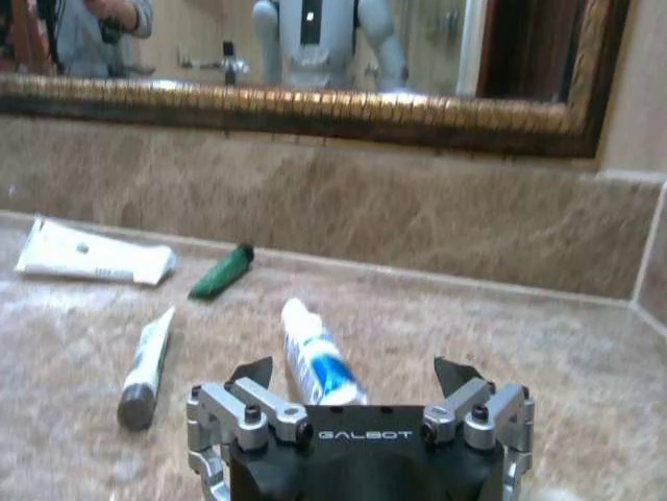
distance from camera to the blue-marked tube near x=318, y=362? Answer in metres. 0.239 metres
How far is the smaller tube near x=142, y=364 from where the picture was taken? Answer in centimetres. 25.9 centimetres
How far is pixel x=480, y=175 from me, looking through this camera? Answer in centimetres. 43.6 centimetres
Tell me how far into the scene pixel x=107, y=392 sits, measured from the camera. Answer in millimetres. 266 millimetres
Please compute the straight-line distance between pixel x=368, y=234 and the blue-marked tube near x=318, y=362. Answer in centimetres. 26.2 centimetres
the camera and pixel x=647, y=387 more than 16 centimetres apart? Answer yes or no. Yes
